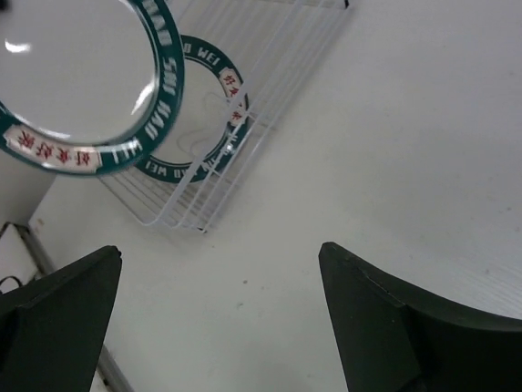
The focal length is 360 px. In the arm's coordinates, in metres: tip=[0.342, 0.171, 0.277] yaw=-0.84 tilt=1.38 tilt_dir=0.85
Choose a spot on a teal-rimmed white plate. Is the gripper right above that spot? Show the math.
Teal-rimmed white plate: pixel (69, 78)
Where the gripper would land: (366, 326)
Gap right in the picture ≈ -0.134 m
Gap up in the picture ≈ 0.164 m
Picture right, in the arm's axes = (cos(yaw), sin(yaw)) = (cos(-0.84), sin(-0.84)) = (0.667, -0.745)
Picture up, in the arm's axes = (-sin(yaw), cos(yaw)) = (0.745, 0.667)
Move = gap right × picture right + gap up × picture up = -0.134 × (0.667, -0.745) + 0.164 × (0.745, 0.667) = (0.033, 0.209) m
Target = tip + move = (0.342, 0.171) + (0.033, 0.209) = (0.375, 0.380) m
Distance to move = √(0.033² + 0.209²) = 0.212 m
Lined up (within 0.02 m)? 0.212 ≥ 0.02, so no
